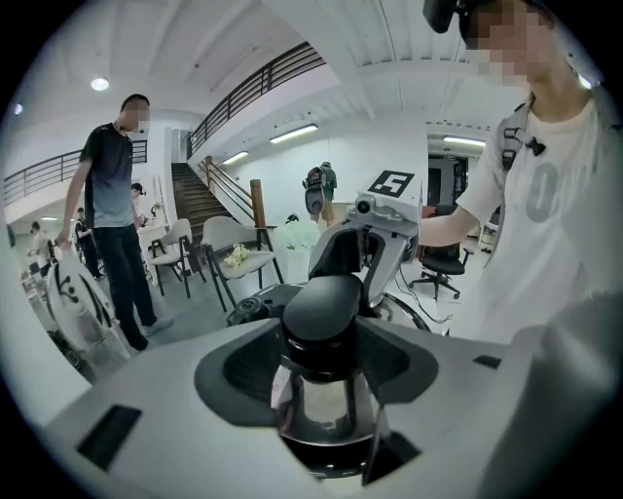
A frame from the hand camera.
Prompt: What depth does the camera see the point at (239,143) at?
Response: 3.16 m

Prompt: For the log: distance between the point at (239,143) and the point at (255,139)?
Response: 0.44 m

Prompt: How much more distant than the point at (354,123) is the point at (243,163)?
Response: 1.64 m

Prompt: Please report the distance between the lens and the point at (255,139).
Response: 3.16 m

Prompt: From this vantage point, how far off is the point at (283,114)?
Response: 2.10 m

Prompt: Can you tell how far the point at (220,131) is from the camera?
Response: 2.54 m

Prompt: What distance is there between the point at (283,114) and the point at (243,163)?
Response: 2.59 m

